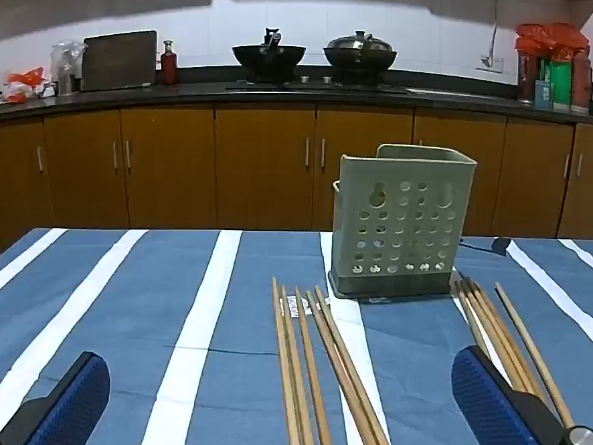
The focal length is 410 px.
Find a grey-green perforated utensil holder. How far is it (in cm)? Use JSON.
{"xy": [399, 203], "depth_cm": 37.8}
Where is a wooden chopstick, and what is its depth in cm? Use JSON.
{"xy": [328, 318], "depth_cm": 37.4}
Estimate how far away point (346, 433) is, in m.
0.250
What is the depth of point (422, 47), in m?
1.917
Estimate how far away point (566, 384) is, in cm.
27.2
